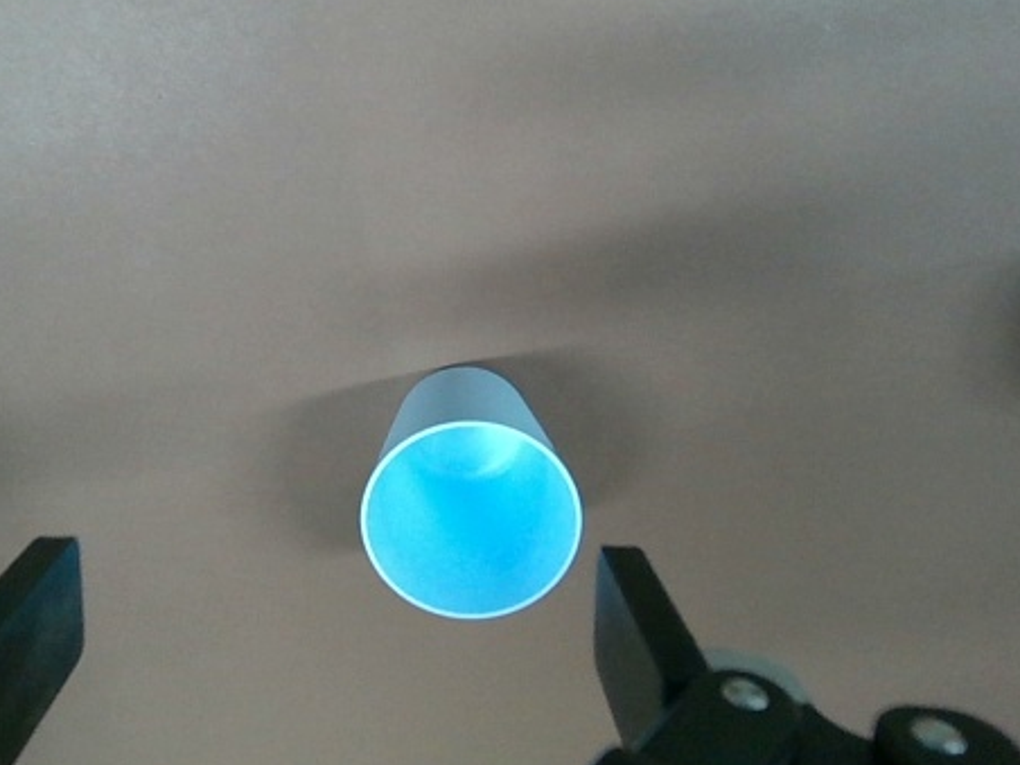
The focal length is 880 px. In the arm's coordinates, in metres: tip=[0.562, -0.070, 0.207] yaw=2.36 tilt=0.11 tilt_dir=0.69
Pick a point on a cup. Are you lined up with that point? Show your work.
Cup: at (470, 495)
Going straight down, the gripper lands at: (376, 310)
Gap right in the image ~ 0.039 m
Gap up in the image ~ -0.081 m
Image right, in the arm's axes = (cos(yaw), sin(yaw)) = (cos(2.36), sin(2.36)) = (-0.710, 0.704)
Image up, in the arm's axes = (-sin(yaw), cos(yaw)) = (-0.704, -0.710)
Move = gap right * image right + gap up * image up = 0.039 * (-0.710, 0.704) + (-0.081) * (-0.704, -0.710) = (0.029, 0.085) m
Target = tip + move = (0.562, -0.070) + (0.029, 0.085) = (0.591, 0.015) m
Length of the move = sqrt(0.029**2 + 0.085**2) = 0.090 m
Lined up (within 0.02 m)? 0.090 >= 0.02, so no
